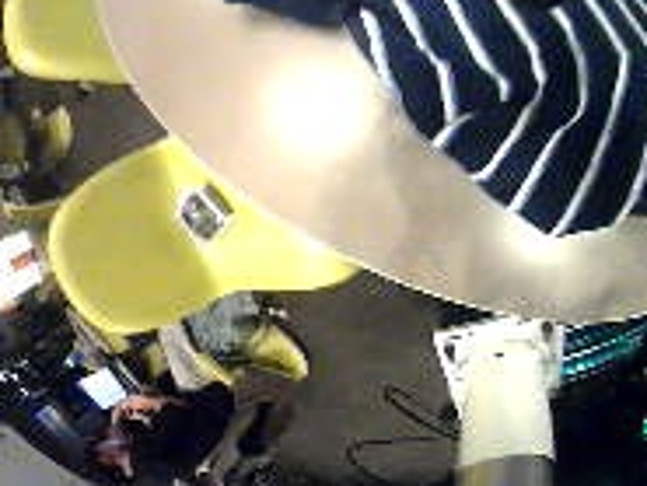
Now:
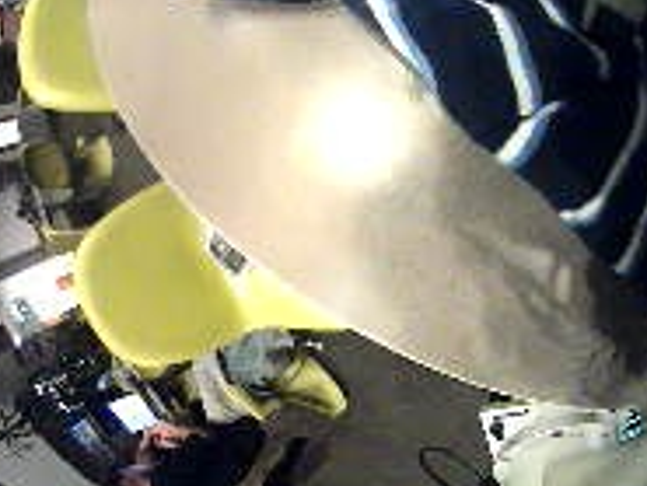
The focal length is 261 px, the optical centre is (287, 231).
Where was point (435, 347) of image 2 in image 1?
[394, 267]
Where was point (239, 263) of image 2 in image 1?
[212, 229]
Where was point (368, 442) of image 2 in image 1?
[330, 404]
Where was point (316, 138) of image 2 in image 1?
[320, 123]
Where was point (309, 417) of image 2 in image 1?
[274, 381]
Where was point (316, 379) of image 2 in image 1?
[279, 345]
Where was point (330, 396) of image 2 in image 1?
[292, 361]
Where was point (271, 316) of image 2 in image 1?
[239, 281]
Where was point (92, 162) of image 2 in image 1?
[50, 134]
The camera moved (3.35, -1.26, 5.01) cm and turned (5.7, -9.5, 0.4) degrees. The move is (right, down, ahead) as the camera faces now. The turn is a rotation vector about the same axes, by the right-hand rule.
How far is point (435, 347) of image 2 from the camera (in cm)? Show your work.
In image 1: (394, 267)
Lens distortion: too large to triangulate
Depth ≈ 10.4 cm
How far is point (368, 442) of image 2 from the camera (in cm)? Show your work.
In image 1: (330, 404)
Lens distortion: too large to triangulate
Depth ≈ 139.1 cm
